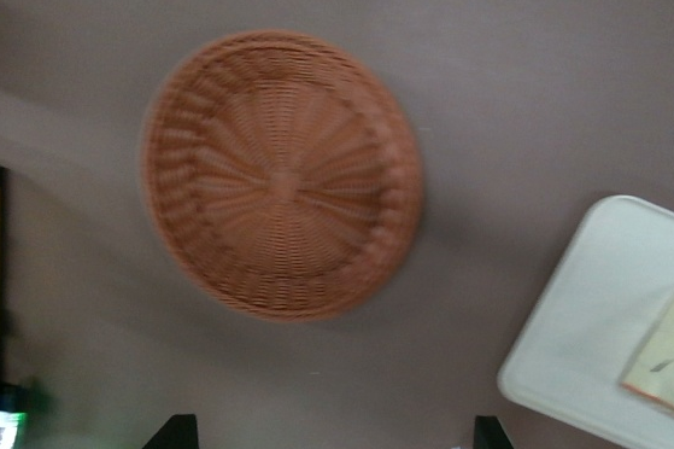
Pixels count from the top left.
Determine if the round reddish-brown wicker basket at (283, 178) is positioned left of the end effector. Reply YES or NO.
YES

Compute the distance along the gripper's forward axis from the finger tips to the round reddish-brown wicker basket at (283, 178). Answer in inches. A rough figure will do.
15 in

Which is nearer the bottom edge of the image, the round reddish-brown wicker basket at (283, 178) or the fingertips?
the fingertips

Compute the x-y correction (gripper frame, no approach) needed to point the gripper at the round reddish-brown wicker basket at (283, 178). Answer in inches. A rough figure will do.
left 3 in, up 4 in

